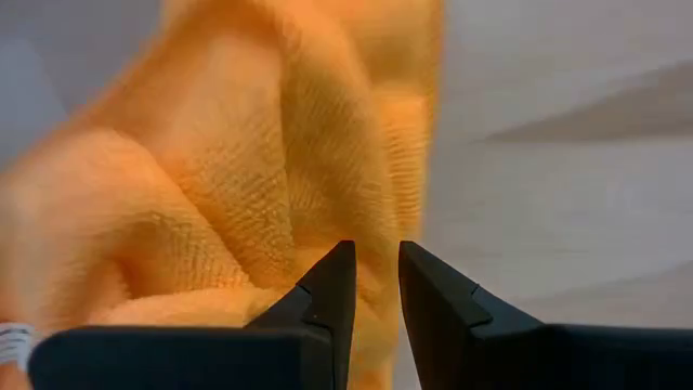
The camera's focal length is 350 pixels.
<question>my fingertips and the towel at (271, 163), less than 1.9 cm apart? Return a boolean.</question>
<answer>False</answer>
